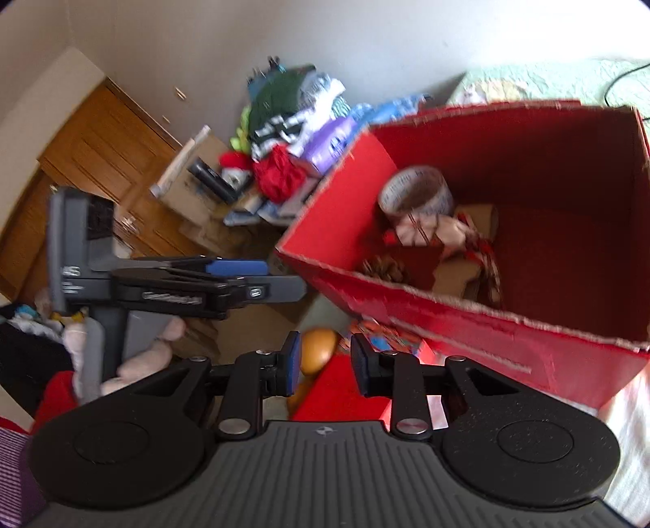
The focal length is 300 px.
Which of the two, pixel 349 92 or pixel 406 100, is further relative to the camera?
pixel 349 92

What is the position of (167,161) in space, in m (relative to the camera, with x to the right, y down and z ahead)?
(-1.115, -0.717, 1.838)

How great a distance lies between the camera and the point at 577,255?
19.4 cm

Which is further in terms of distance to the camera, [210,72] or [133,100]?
[133,100]

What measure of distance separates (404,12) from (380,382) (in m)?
0.67

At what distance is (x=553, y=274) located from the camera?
20.4 centimetres

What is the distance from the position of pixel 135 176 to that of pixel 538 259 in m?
2.17

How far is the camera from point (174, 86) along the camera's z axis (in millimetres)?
1170

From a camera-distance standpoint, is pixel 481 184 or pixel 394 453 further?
pixel 481 184

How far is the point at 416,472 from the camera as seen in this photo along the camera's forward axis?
0.04m

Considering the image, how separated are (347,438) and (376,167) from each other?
287mm

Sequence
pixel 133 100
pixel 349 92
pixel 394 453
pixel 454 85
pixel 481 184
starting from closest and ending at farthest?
pixel 394 453 → pixel 481 184 → pixel 454 85 → pixel 349 92 → pixel 133 100

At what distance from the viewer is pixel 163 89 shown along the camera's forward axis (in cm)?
123.6

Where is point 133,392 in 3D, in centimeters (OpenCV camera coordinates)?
(-4.9, 3.3, 6.1)

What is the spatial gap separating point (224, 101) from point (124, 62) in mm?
820

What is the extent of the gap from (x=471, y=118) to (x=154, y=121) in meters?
2.13

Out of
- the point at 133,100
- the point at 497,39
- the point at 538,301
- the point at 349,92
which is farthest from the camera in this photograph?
the point at 133,100

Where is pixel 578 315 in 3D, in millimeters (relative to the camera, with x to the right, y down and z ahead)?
(198, 41, 173)

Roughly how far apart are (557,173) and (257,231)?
1.09 meters

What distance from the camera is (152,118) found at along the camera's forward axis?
164.7 centimetres

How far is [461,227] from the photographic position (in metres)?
0.22

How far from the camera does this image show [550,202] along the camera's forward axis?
8.68 inches

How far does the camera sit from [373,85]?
0.68m
